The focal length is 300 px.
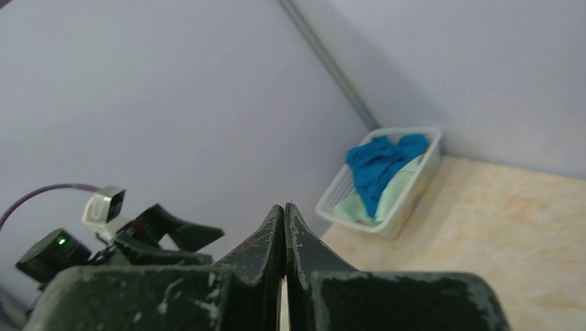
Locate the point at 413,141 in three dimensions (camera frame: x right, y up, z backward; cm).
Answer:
(34.3, 7.6, -85.0)

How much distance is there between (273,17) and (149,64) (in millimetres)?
348

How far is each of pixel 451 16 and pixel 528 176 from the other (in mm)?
397

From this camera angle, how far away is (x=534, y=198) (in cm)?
61.4

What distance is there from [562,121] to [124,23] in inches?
35.86

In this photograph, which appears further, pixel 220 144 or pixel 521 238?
pixel 220 144

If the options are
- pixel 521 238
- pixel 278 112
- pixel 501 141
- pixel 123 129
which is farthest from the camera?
pixel 278 112

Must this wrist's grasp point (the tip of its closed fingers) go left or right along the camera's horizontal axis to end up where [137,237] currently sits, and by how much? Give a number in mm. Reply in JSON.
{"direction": "left", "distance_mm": 210}

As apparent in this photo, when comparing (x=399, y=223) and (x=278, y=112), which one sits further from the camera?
(x=278, y=112)

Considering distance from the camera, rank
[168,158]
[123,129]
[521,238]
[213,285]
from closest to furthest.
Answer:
1. [213,285]
2. [521,238]
3. [123,129]
4. [168,158]

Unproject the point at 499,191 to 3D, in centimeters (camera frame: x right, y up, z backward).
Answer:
(47.0, -5.4, -67.3)

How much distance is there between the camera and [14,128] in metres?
0.627

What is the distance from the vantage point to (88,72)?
66.1 centimetres

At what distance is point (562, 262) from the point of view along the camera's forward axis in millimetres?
512

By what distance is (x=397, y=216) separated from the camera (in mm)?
721

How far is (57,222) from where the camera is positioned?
2.285 ft

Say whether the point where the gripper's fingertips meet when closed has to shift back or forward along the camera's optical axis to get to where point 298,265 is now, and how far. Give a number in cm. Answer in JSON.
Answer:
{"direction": "back", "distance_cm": 7.4}

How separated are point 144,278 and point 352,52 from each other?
0.862m

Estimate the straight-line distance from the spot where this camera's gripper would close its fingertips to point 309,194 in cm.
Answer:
82.3

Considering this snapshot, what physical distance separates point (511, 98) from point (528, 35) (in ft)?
0.464

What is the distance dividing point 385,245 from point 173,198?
569 mm

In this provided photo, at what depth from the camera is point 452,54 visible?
0.591 m

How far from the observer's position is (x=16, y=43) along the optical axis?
0.603 meters

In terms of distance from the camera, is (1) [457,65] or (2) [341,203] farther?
(2) [341,203]

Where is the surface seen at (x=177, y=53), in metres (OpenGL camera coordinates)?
(-0.284, 0.280, -0.728)

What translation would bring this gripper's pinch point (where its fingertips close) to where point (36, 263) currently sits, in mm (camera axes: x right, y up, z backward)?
(-316, -99, -220)

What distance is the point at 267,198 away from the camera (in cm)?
90.7
